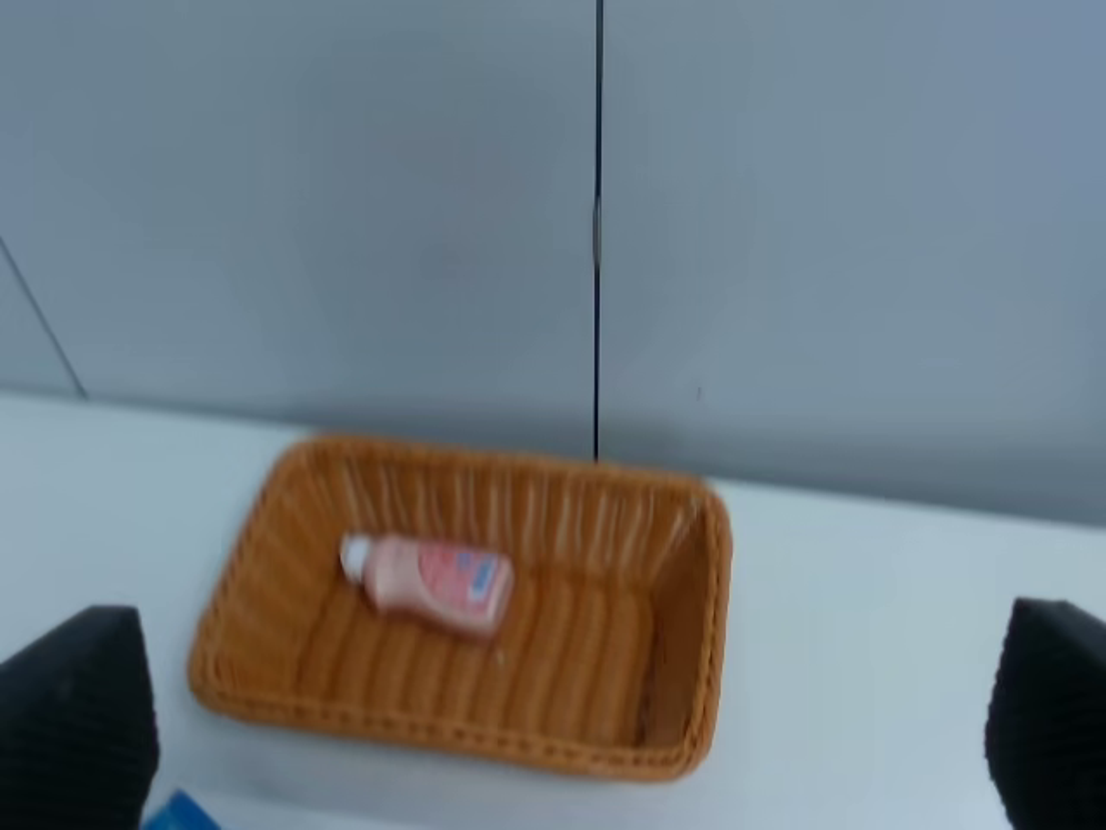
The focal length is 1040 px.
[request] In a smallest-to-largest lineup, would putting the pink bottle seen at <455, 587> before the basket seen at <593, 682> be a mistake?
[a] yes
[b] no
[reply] b
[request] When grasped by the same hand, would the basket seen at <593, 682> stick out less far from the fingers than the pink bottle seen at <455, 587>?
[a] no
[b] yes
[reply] a
